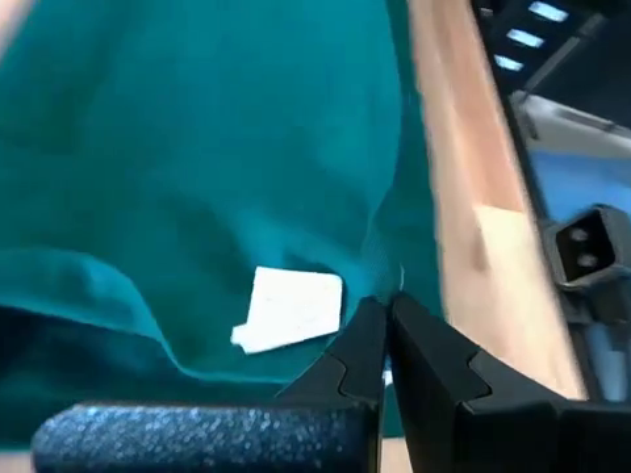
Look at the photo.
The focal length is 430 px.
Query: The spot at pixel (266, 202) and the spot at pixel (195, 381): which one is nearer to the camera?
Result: The spot at pixel (195, 381)
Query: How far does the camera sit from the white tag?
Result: Around 21.0 cm
